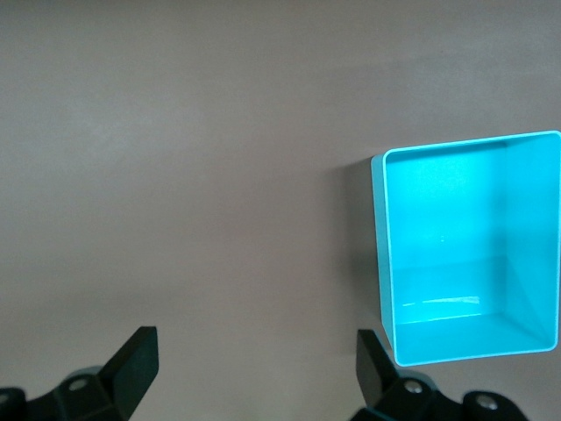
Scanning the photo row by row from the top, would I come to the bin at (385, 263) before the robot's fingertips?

Yes.

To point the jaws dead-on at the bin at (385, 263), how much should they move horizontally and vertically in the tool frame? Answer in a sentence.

The gripper should go 175 millimeters right and 63 millimeters down.

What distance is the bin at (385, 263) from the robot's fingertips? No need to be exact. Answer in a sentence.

It's 405 millimeters.

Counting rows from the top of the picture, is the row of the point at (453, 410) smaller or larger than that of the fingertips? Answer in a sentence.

The row number is larger for the point at (453, 410).

